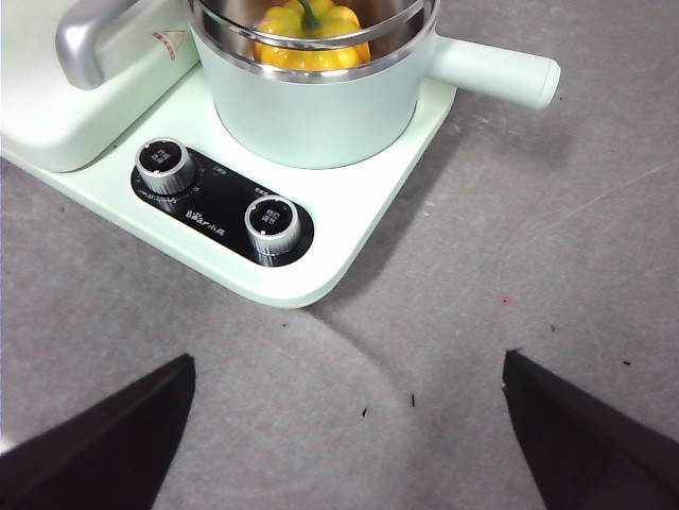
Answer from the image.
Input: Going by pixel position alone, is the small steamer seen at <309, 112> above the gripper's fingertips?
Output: yes
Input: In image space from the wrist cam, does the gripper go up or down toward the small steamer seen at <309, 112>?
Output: up
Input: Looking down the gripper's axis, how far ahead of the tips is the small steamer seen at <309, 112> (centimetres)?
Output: 19.4
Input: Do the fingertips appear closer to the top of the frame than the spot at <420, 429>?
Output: yes
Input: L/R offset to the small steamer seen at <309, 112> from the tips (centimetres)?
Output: 2.4 to the left
